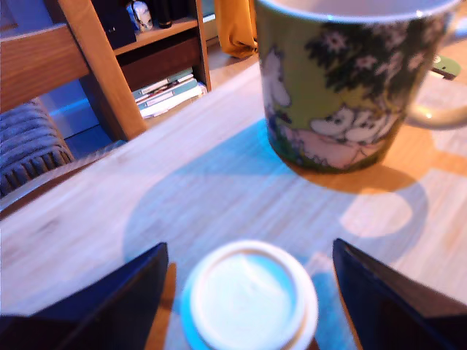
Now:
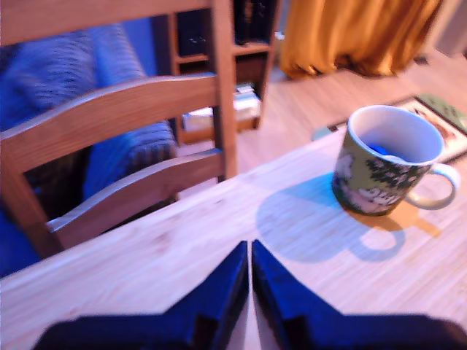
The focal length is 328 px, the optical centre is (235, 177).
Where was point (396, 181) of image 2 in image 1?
[383, 76]
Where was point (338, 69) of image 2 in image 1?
hidden
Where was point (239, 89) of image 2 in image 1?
[177, 78]
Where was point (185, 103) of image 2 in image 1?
[30, 80]
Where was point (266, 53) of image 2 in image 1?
[197, 31]
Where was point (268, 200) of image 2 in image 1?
[151, 195]
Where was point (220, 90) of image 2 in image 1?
[82, 46]
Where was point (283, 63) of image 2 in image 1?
[223, 43]
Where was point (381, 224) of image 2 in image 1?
[374, 181]
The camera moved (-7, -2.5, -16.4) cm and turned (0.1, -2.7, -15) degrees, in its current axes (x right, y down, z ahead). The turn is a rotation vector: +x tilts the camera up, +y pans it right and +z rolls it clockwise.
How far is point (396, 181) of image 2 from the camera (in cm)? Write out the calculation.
Match in image 1: (383, 76)
Lens distortion: small
Corrected for the turn = (383, 76) rotated by (-0.1, 2.7, 15) degrees = (424, 119)
Parallax in y = 119 - 181 = -62 px
Pixels from centre = 119 - 177 = -58 px
Depth = (focal length * move down - pixels from centre * move ahead) / parallax = (328 * (-2.5) - (-58) * (-16.4)) / (-62) = (-820 - 951.2) / (-62) = -1771.2 / (-62) = 28.6 cm
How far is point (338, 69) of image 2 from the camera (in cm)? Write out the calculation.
Match in image 1: hidden, so can't triangulate
Estimated depth: about 198.5 cm
